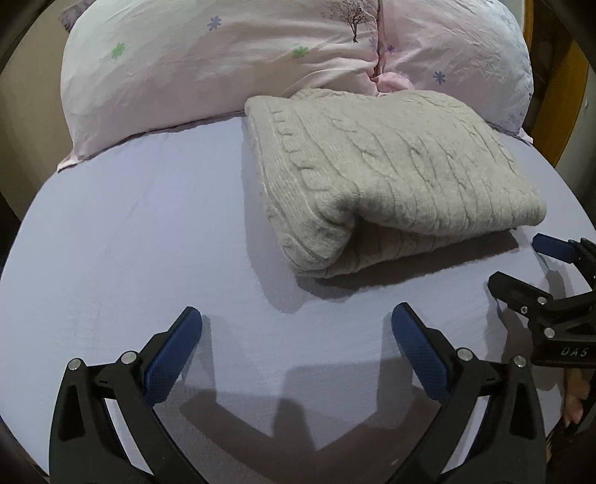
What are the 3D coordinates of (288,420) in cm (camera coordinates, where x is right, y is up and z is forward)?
(-0.4, -8.4, 9.0)

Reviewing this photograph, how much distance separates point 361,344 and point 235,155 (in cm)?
18.2

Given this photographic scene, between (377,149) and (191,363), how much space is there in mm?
153

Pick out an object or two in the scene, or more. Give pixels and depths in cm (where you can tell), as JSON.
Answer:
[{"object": "lavender bed sheet", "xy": [130, 242], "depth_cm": 14.2}, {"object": "beige cable-knit sweater", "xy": [391, 171]}]

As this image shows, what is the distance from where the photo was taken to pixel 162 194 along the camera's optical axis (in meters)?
0.168

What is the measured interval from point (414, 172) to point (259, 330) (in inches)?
4.66

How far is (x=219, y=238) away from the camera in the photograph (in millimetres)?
143

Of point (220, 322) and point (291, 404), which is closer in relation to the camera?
point (291, 404)

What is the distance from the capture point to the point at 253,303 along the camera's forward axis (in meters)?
0.121

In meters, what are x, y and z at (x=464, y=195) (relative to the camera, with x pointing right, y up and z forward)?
(0.103, 0.034, 0.110)

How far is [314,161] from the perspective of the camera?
104 mm

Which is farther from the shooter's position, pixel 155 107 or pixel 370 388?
pixel 155 107

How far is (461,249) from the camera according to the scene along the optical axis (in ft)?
0.488

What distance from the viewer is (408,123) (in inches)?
5.21

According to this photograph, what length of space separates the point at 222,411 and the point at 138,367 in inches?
2.06

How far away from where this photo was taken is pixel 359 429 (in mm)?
86

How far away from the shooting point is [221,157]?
0.191 m
